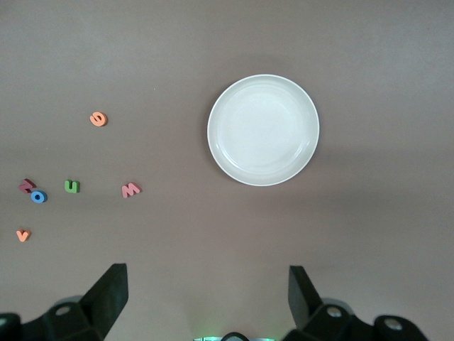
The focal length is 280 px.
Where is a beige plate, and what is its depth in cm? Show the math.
Position in the image: (262, 130)
Endpoints: (207, 130), (319, 130)
Size in the image = 319 - 207 = 112 px
Real size ≈ 19.9 cm
Depth = focal length × real size / size in the image = 280 × 19.9 / 112 = 49.8 cm
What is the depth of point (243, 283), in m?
0.605
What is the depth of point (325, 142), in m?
0.514
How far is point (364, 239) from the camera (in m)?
0.572
